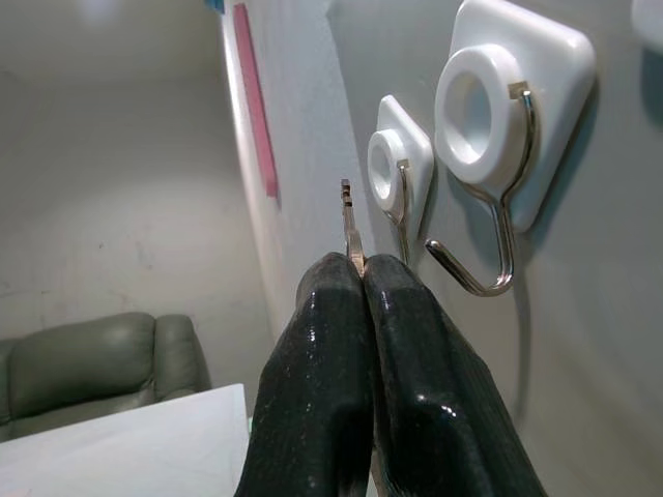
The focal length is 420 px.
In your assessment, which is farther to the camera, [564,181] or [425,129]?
[425,129]

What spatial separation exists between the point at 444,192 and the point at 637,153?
62 millimetres

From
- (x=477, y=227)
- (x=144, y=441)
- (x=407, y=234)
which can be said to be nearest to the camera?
(x=477, y=227)

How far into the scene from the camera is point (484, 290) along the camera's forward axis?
0.097m

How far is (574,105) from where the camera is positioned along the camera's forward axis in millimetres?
73

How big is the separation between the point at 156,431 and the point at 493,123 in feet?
3.186

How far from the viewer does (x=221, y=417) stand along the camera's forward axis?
866mm

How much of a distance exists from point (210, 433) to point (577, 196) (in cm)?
87.1

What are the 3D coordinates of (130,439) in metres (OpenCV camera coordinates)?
(-0.414, 0.399, 0.866)

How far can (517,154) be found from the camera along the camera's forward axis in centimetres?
8.3

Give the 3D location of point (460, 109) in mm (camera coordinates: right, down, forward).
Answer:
(31, -32, 99)

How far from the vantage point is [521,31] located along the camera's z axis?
8.0cm

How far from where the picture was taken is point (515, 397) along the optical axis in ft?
0.349

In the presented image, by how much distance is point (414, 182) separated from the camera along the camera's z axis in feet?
0.445

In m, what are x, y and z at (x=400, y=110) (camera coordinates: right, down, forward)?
(0.024, -0.046, 0.142)

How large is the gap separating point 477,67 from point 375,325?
5.8cm

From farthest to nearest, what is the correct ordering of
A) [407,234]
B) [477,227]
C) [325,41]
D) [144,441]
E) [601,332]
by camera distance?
1. [144,441]
2. [325,41]
3. [407,234]
4. [477,227]
5. [601,332]

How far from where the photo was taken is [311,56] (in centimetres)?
26.9

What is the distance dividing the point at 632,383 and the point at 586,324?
0.012m

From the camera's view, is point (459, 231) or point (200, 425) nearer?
point (459, 231)

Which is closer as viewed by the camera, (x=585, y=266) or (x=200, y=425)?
(x=585, y=266)

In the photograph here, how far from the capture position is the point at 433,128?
0.409 ft
